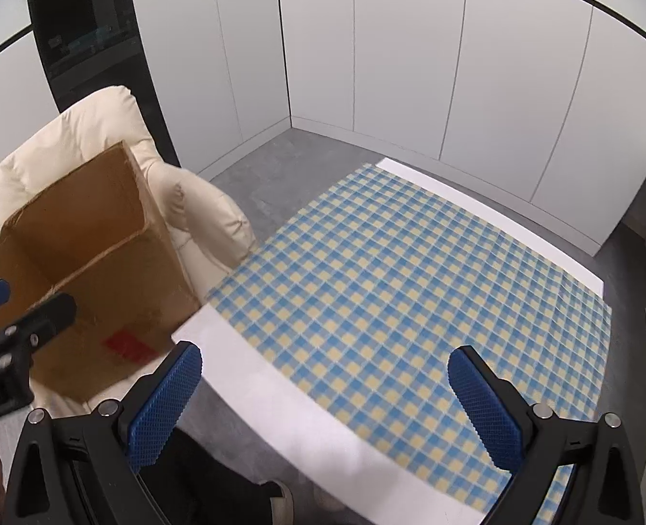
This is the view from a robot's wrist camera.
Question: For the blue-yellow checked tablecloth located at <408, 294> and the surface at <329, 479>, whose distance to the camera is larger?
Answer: My answer is the blue-yellow checked tablecloth located at <408, 294>.

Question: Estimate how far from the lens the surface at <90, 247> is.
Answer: Somewhere near 46.2 centimeters.

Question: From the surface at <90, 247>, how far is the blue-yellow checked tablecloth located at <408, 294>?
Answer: roughly 59.6 centimeters

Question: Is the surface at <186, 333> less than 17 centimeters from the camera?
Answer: no

